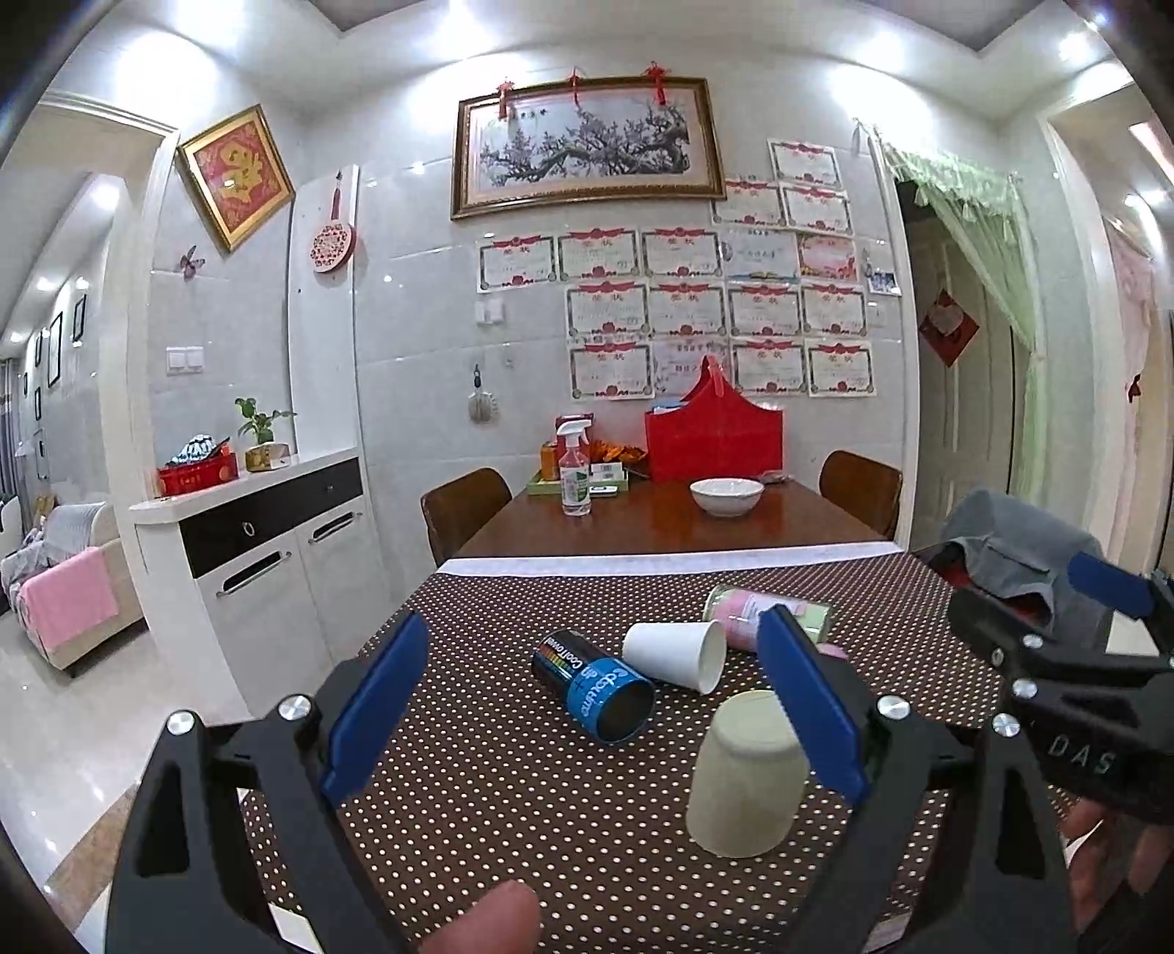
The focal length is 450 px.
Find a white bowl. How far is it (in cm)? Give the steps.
Pixel: (739, 501)
Edges: (693, 497), (759, 497)
Apparent span = 759 - 693 = 66 px
Physical span ≈ 14.8 cm
Depth = focal length × physical span / apparent span = 450 × 14.8 / 66 = 100.9 cm
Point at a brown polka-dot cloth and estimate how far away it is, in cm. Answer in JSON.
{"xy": [486, 787], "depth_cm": 29.9}
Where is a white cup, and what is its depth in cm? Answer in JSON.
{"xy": [682, 654], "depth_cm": 39.0}
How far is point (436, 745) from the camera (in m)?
0.344
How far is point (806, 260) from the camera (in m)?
1.321
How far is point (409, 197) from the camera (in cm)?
137.3
